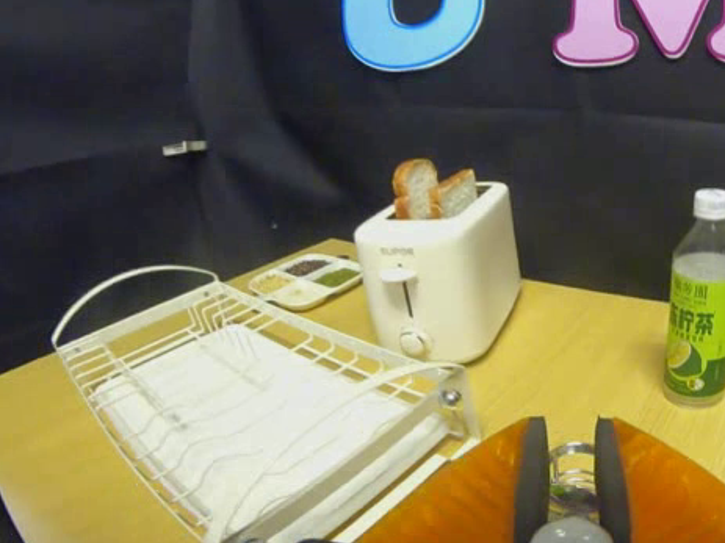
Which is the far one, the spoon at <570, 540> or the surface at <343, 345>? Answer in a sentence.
My answer is the surface at <343, 345>.

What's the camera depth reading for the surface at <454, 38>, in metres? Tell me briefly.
Maybe 0.642 metres.

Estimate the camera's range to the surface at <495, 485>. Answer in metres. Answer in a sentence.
It's about 0.106 metres away.

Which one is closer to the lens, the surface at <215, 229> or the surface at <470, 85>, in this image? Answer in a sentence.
That would be the surface at <470, 85>.

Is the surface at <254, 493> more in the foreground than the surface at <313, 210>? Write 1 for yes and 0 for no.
1

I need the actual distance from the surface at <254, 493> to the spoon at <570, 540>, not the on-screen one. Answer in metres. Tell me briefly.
Straight line: 0.358 metres.

